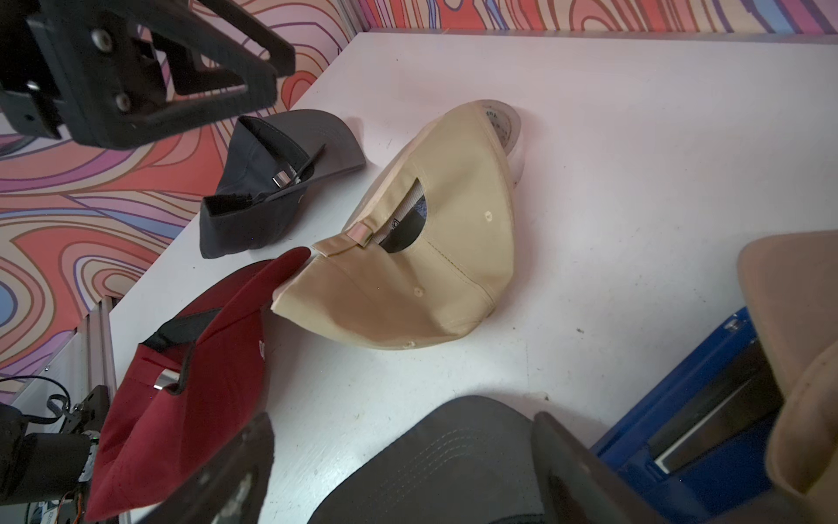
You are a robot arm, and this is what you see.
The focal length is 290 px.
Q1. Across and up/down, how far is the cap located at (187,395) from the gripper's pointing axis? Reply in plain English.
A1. You'd move 14.4 cm left and 7.2 cm down.

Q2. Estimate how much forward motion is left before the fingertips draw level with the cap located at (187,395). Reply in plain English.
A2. The cap located at (187,395): 7.2 cm.

